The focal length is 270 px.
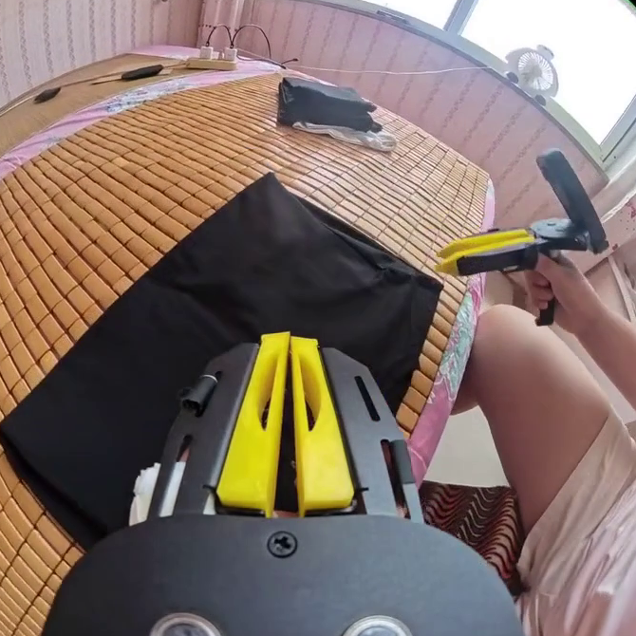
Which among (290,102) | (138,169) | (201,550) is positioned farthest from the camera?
(290,102)

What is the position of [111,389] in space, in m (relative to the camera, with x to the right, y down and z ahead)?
(-0.226, 0.077, 0.232)

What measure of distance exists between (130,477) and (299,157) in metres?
0.679

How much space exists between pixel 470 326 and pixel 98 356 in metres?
0.587

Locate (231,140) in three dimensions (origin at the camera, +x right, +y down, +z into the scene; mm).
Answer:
(-202, -436, 549)

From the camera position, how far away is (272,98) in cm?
75.5

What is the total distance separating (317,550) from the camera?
42mm

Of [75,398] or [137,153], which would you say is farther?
[137,153]

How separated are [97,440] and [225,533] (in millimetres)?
278

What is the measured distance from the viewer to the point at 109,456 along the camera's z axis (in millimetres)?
200

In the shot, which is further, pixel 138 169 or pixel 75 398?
pixel 138 169

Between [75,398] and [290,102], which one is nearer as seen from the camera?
[75,398]

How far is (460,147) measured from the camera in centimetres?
149.7

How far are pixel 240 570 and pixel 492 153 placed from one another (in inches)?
85.92

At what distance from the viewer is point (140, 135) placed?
0.492 metres

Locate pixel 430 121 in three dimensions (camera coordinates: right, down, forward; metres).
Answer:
(0.780, -1.322, 1.456)

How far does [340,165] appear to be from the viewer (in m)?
0.599

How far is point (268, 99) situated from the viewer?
743 millimetres

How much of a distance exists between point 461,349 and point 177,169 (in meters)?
0.639

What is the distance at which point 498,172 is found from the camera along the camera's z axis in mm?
1491

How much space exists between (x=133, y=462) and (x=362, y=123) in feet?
3.096

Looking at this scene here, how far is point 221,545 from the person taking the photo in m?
0.040

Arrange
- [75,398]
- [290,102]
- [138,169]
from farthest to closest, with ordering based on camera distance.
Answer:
[290,102]
[138,169]
[75,398]
